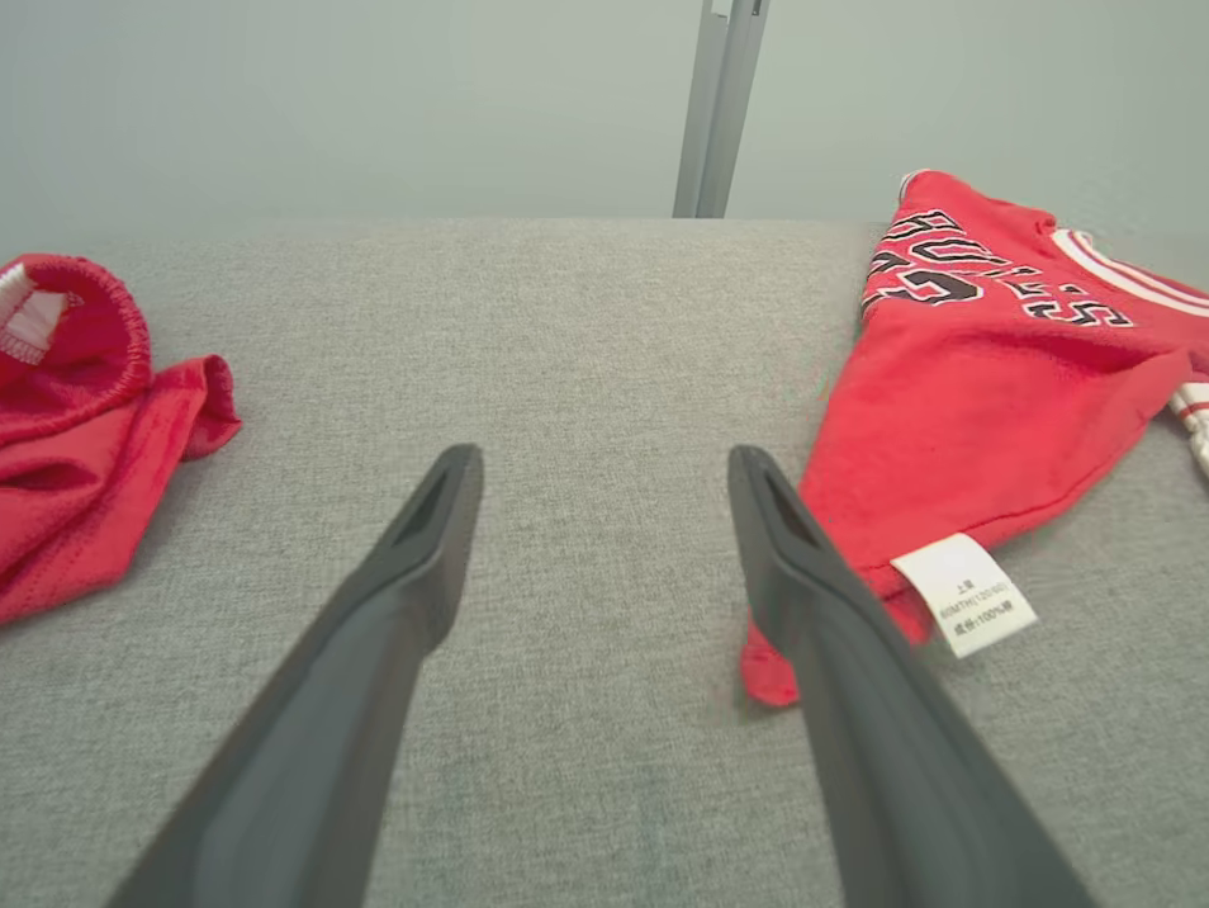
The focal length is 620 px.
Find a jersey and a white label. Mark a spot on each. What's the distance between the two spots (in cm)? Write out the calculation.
Jersey: pixel (1033, 345), depth ≈ 27.8 cm
White label: pixel (982, 611), depth ≈ 17.5 cm
Gap in the image plane ≈ 12.8 cm
Depth gap = 27.8 − 17.5 = 10.3 cm
Total distance = √(gap in the image plane² + depth gap²) = √(12.8² + 10.3²) = 16.4 cm
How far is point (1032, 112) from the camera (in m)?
0.768
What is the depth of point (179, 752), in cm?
14.8
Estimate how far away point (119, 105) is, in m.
0.562
